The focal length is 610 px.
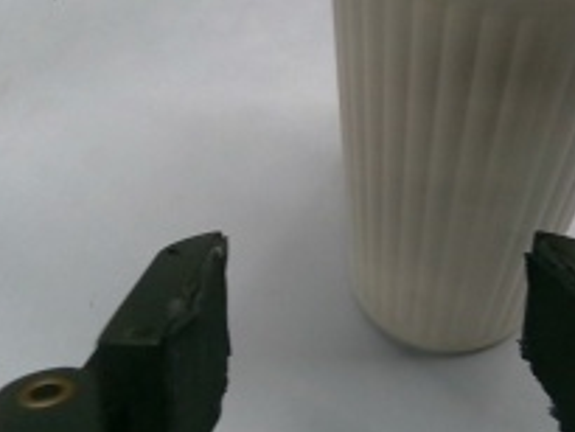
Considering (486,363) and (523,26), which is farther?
(486,363)

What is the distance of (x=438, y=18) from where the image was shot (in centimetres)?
9.3

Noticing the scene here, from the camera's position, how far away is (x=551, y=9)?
0.087m

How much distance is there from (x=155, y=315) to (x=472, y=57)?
0.062m

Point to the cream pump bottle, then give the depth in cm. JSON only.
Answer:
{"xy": [483, 147], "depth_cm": 10.9}

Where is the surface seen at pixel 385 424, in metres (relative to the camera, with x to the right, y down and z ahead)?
(0.026, 0.055, 0.156)

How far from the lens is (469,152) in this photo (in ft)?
0.361

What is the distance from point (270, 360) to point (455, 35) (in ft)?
0.356

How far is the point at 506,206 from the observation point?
10.5 centimetres

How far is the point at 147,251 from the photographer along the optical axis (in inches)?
7.85

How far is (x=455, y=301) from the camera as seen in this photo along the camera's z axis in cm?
13.7

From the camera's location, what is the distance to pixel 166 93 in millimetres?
242

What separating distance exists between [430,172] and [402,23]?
0.026 meters

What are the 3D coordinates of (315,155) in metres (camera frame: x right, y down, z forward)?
(0.010, -0.021, 0.214)

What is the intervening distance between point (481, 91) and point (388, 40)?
0.96 inches

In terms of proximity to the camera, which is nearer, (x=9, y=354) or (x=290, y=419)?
(x=290, y=419)

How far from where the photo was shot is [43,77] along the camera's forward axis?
0.257 m

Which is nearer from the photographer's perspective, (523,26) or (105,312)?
(523,26)
